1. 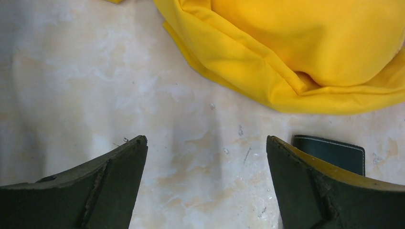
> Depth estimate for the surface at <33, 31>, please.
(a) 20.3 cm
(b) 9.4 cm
(a) 20.3 cm
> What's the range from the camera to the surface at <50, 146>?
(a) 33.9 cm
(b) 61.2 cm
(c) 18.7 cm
(c) 18.7 cm
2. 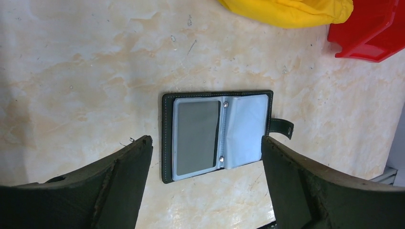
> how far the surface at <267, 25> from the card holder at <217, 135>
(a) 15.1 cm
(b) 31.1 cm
(a) 15.1 cm
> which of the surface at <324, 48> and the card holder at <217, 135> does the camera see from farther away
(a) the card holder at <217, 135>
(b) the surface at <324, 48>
(b) the surface at <324, 48>
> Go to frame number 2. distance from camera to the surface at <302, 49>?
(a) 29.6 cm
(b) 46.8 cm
(a) 29.6 cm
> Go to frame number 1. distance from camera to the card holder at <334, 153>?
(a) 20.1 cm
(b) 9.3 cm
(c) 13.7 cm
(a) 20.1 cm
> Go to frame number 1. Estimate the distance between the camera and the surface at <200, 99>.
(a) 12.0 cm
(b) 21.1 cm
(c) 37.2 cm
(b) 21.1 cm
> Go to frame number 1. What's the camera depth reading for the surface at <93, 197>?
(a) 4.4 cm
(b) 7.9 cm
(b) 7.9 cm
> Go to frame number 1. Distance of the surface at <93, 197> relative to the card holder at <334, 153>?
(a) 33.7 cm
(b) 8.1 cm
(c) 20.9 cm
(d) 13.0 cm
(c) 20.9 cm
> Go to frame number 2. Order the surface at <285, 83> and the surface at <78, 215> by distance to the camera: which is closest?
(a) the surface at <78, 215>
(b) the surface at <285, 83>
(a) the surface at <78, 215>
